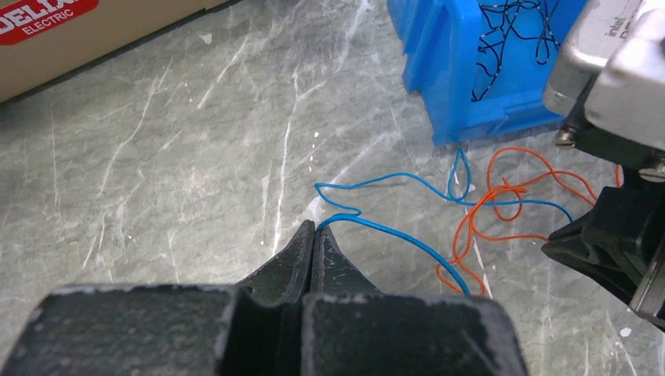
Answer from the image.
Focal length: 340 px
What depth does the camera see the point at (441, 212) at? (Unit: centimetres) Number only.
25.7
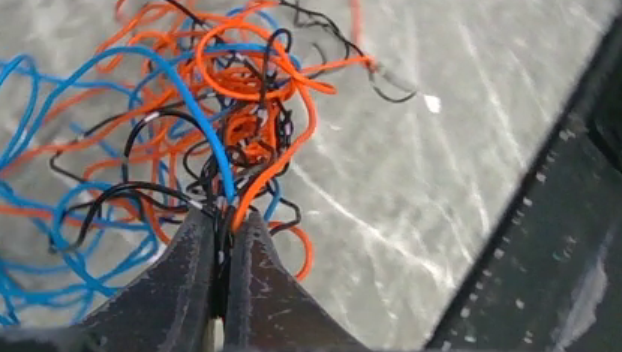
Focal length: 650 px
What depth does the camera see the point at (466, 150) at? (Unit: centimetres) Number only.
37.2
